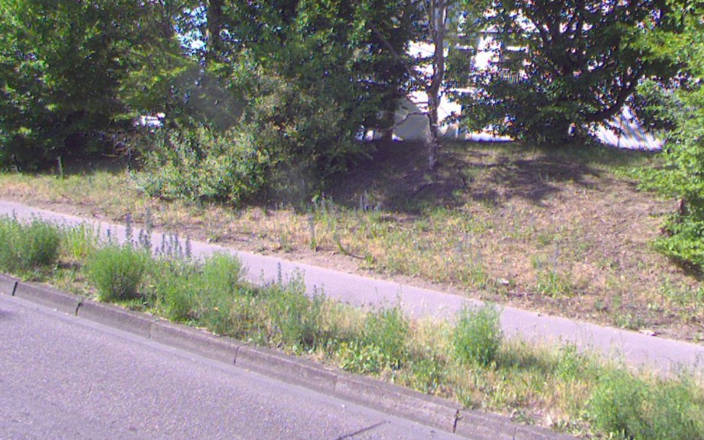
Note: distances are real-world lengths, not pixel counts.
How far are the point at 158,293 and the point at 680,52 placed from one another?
27.4ft

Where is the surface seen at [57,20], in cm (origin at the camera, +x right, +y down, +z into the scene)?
(-662, -434, 1744)

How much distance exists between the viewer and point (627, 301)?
372 inches

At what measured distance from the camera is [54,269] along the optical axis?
27.3ft

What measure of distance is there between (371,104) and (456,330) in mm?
8517

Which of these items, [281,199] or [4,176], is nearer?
[281,199]

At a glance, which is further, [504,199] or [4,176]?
[4,176]

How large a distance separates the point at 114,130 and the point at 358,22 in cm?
619

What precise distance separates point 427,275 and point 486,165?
458cm

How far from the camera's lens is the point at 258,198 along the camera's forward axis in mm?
14176

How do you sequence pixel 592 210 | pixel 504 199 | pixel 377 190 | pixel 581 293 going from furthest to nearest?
pixel 377 190 → pixel 504 199 → pixel 592 210 → pixel 581 293

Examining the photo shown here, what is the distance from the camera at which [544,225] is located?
1191cm

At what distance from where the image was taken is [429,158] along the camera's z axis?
46.9 ft

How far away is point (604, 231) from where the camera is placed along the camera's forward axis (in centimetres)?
1140

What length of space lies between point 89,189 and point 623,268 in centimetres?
1046

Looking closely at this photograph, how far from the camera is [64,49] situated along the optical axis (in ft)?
52.3

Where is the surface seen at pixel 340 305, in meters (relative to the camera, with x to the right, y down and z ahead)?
(-0.10, 0.77, 7.27)

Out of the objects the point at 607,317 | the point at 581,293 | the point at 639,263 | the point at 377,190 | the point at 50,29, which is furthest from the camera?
the point at 50,29

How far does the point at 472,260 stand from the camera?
10356 mm

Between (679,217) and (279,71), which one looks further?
(279,71)

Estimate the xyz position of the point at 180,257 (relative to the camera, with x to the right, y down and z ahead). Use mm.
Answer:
(-1985, 418, 9033)

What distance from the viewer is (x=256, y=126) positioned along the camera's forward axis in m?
13.7

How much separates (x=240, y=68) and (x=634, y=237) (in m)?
7.73
